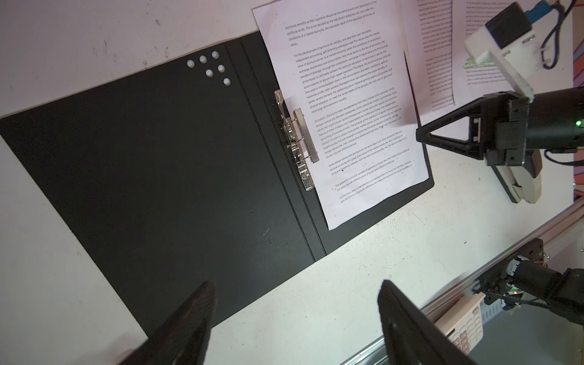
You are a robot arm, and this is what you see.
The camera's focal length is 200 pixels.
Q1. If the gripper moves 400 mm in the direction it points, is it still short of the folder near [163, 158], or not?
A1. No

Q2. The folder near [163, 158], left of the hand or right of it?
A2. Left, I think.

